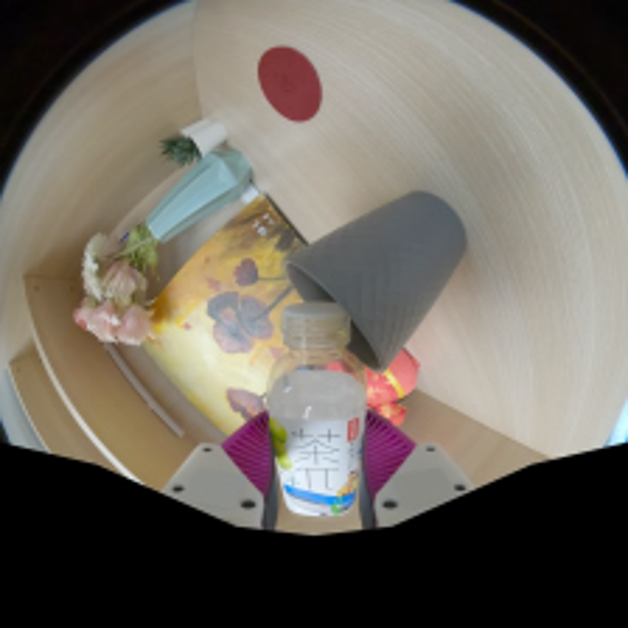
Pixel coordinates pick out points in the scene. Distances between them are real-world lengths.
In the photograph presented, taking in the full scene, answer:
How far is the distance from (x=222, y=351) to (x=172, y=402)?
0.717 feet

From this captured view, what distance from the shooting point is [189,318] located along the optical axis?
42.6 cm

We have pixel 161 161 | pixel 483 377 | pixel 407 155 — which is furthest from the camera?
pixel 161 161

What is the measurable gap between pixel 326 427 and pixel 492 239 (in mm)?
149

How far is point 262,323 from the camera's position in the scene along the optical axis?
43.7 centimetres

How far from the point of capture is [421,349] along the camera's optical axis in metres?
0.344

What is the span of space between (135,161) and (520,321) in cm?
61.4

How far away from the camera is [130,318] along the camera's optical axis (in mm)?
325

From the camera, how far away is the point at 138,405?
0.409 m

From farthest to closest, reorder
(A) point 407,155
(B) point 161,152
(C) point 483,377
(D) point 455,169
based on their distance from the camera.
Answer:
(B) point 161,152 → (C) point 483,377 → (A) point 407,155 → (D) point 455,169

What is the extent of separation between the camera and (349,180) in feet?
0.675

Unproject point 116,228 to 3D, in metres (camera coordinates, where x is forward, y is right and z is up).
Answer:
(0.424, -0.492, 0.210)

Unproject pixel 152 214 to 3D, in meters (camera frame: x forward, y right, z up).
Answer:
(0.321, -0.273, 0.167)

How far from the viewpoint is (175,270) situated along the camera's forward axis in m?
0.460

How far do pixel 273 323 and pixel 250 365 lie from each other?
3.78 inches

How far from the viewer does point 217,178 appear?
328 millimetres

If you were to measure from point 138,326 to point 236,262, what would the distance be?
0.211 meters

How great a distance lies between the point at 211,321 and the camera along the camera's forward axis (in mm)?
430

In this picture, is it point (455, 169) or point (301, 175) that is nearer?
point (455, 169)

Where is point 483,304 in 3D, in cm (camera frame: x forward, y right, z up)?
(16.9, 14.0, 0.7)

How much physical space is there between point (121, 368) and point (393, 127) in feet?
2.082

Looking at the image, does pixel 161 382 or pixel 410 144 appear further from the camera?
pixel 161 382

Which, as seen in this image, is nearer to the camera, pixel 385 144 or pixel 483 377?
pixel 385 144
